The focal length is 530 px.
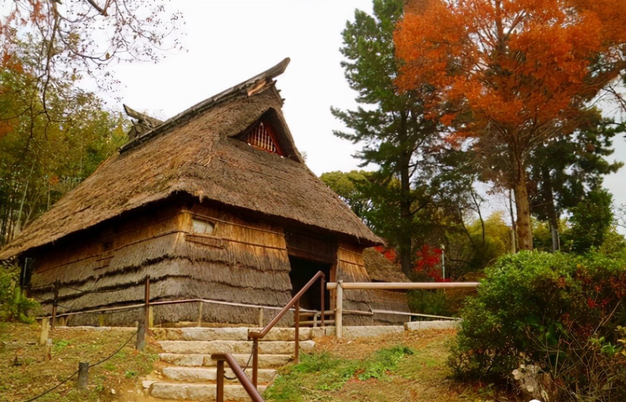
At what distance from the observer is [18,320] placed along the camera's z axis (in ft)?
37.5

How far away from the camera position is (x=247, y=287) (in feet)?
38.5

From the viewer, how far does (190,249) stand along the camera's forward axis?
1100 centimetres

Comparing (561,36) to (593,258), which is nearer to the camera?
(593,258)

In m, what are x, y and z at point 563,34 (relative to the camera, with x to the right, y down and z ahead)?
(7.50, -5.00, 15.88)

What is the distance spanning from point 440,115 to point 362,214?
18.3 feet

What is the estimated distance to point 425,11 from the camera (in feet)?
68.5

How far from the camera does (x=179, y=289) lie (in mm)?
10562

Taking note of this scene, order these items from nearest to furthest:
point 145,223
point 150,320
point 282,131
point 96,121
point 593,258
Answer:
point 593,258 < point 150,320 < point 145,223 < point 282,131 < point 96,121

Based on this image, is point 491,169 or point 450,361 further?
point 491,169

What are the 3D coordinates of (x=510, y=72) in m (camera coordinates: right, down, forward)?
(6.43, -4.18, 17.25)

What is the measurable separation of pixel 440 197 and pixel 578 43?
321 inches

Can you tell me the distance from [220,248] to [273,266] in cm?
154

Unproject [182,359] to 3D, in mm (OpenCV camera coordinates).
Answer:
(-1896, 2293, 7688)

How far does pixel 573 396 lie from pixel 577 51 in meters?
14.2

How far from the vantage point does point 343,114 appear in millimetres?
23625

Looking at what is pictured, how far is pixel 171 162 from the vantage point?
41.3 feet

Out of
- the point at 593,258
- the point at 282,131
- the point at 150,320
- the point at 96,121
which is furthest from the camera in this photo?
the point at 96,121

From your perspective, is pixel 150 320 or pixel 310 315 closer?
pixel 150 320

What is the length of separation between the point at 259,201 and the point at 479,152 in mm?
12374

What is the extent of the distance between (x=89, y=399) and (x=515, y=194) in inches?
550

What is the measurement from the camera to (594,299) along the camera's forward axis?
5.19 m

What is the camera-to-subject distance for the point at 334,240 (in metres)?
14.8
